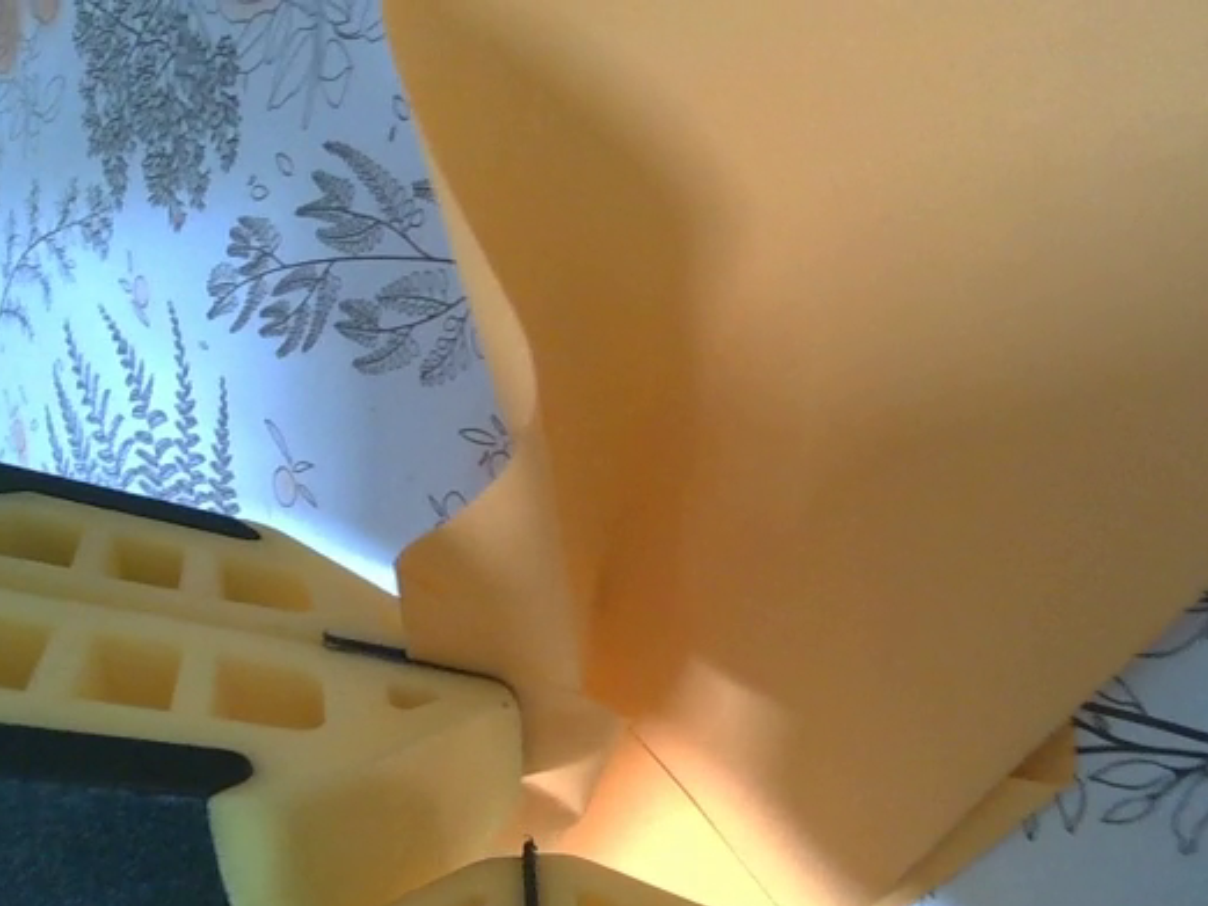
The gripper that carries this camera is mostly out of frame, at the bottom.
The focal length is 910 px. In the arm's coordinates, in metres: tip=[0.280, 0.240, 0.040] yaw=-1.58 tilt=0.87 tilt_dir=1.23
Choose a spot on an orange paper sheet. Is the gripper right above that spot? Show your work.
Orange paper sheet: pixel (861, 418)
Spot straight below the gripper: (689, 817)
Error right in the picture ≈ 0.021 m
Error up in the picture ≈ 0.049 m
Picture right, in the arm's axes = (cos(yaw), sin(yaw)) = (cos(-1.58), sin(-1.58)) = (-0.009, -1.000)
Picture up, in the arm's axes = (-sin(yaw), cos(yaw)) = (1.000, -0.009)
Move = error right × picture right + error up × picture up = 0.021 × (-0.009, -1.000) + 0.049 × (1.000, -0.009) = (0.049, -0.021) m
Goal = tip + move = (0.280, 0.240) + (0.049, -0.021) = (0.329, 0.219) m
Length of the move = √(0.049² + (-0.021)²) = 0.053 m
Lined up (within 0.02 m)? 0.053 ≥ 0.02, so no
